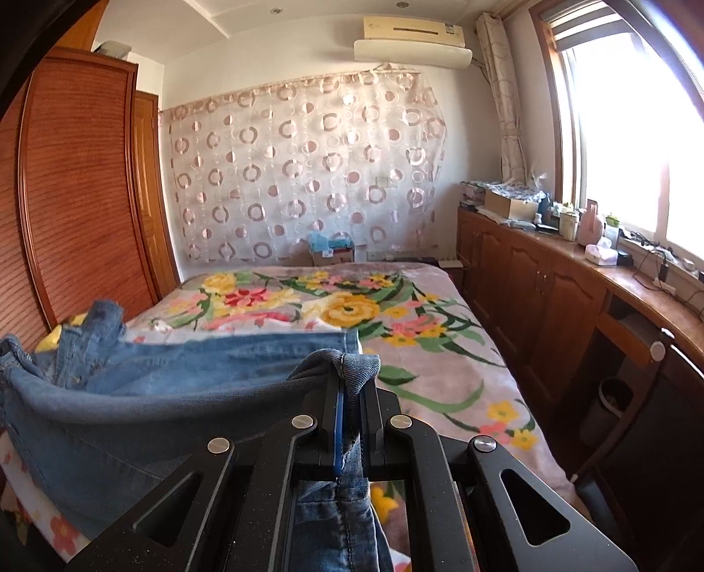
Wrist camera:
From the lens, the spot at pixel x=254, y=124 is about 1.66 m away.
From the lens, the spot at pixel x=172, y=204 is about 1.89 m away.
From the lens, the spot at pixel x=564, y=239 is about 1.04 m away.
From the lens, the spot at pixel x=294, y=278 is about 1.37 m away.
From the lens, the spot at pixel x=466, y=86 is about 1.50 m away.
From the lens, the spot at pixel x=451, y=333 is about 0.85 m away.
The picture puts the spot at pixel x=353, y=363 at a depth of 0.10 m.
